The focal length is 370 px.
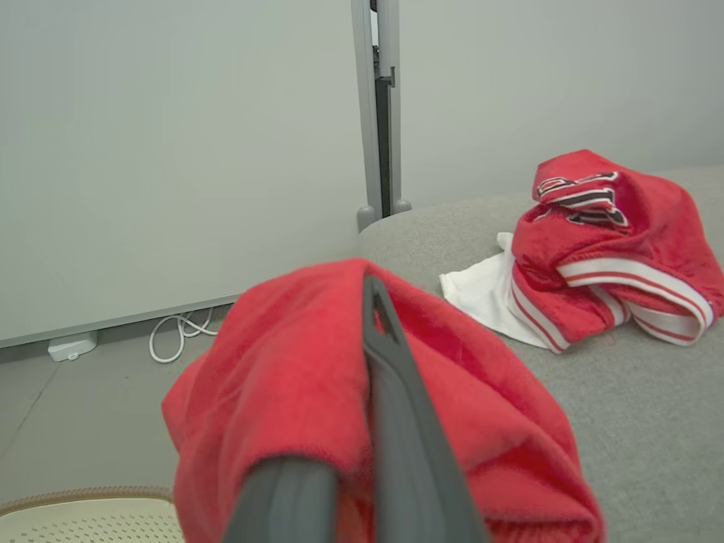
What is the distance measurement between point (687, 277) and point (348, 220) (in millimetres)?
605

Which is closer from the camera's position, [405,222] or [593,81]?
[405,222]

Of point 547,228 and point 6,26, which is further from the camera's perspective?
point 6,26

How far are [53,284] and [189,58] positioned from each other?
0.529 m

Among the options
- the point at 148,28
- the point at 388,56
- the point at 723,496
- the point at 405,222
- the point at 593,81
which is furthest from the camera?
the point at 593,81

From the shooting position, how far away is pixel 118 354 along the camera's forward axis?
81.7 cm

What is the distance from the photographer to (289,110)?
25.23 inches

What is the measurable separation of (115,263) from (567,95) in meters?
0.960

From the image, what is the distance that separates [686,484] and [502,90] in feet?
2.239

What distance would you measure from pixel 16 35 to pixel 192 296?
1.706 feet

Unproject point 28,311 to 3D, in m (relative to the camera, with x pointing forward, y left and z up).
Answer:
(0.744, 0.699, -0.083)

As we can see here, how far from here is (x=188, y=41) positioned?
554 mm

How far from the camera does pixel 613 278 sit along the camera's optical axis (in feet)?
0.806

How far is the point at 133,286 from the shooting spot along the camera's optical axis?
766 mm

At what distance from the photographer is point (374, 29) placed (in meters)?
0.609

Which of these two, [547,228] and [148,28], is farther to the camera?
[148,28]

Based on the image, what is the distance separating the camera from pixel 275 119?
0.644 metres

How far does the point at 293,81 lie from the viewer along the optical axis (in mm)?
617

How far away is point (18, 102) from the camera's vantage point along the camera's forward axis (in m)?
0.546

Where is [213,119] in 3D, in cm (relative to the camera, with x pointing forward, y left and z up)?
(62.2, 25.4, 26.0)

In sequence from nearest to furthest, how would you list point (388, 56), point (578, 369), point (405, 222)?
point (578, 369)
point (405, 222)
point (388, 56)

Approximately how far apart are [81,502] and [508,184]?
0.888 m

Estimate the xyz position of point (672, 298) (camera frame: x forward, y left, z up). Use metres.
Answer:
(0.241, -0.207, -0.018)
